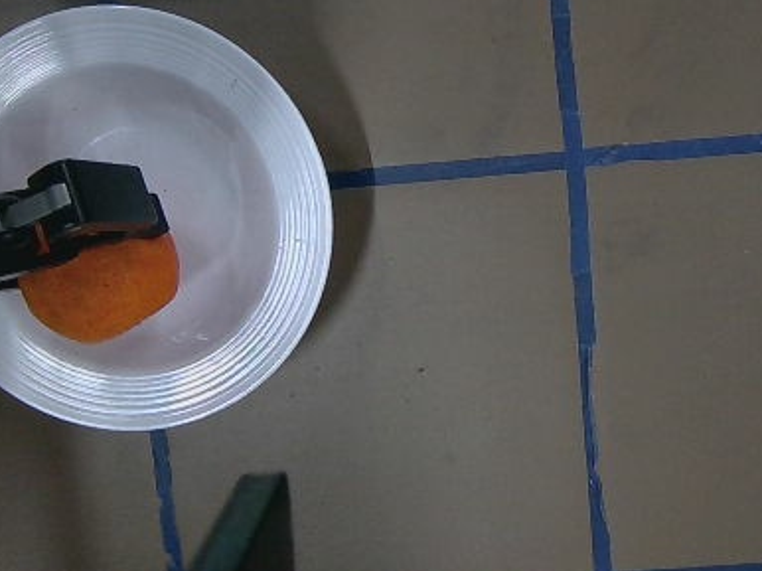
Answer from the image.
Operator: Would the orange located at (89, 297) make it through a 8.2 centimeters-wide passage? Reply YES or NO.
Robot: YES
